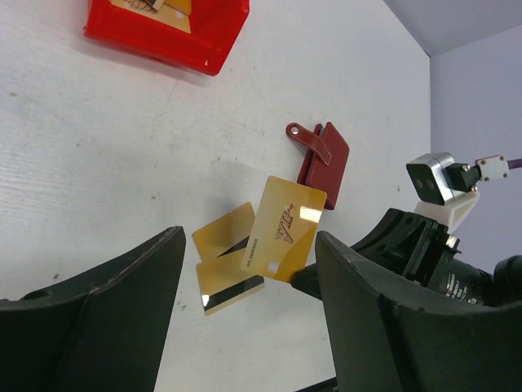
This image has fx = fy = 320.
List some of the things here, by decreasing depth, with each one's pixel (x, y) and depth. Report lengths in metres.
dark red card holder: [323, 167]; 0.440 m
red plastic box: [215, 25]; 0.300 m
gold card: [285, 224]; 0.275 m

